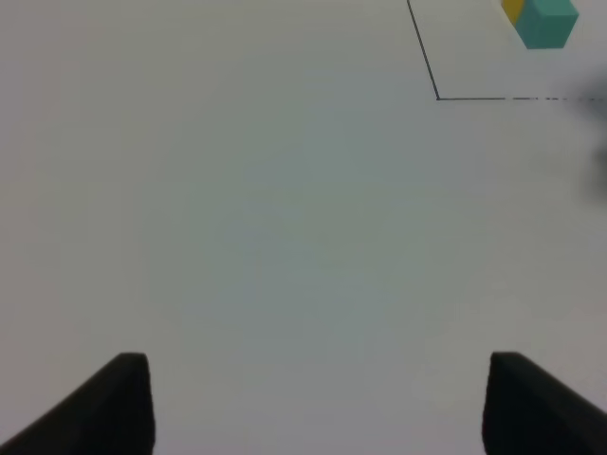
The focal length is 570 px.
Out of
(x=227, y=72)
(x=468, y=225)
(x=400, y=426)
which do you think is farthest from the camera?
(x=227, y=72)

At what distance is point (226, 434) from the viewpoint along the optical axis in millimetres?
291

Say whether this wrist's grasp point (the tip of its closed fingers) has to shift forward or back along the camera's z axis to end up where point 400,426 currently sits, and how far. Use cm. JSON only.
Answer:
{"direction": "forward", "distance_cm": 17.5}

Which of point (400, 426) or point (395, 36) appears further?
point (395, 36)

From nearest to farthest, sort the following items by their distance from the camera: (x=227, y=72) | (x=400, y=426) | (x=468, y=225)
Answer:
(x=400, y=426) < (x=468, y=225) < (x=227, y=72)

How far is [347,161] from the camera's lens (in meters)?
0.416

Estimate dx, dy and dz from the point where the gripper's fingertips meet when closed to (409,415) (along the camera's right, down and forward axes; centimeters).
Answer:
(4.9, 6.6, 17.9)

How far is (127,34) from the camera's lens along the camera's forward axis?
49.4 cm

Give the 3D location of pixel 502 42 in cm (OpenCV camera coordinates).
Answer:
(17.3, -16.9, 51.8)

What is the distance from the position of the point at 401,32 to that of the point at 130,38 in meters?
0.237

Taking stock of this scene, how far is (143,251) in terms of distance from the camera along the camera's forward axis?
35.7cm

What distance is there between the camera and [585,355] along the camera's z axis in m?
0.329

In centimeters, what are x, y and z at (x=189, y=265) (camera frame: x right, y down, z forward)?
(-7.3, 2.1, 35.3)

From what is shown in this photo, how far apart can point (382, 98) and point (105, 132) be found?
0.214 meters

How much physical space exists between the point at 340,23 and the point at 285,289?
29.0 cm

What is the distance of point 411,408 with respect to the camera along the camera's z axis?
1.001 feet

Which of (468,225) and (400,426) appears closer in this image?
(400,426)

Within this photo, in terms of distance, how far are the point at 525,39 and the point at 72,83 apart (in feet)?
1.271

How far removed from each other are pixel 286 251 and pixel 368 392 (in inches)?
4.03

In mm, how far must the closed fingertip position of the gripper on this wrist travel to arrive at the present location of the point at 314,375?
195

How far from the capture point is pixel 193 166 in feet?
1.330

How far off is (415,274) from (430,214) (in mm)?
52

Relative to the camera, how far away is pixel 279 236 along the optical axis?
0.371 metres

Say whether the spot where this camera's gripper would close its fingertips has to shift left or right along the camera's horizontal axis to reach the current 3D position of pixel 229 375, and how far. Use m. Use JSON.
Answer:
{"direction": "left", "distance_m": 0.046}

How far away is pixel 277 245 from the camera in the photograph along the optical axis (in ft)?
1.201

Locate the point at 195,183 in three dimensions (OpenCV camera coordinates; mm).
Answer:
(-78, -33, 395)
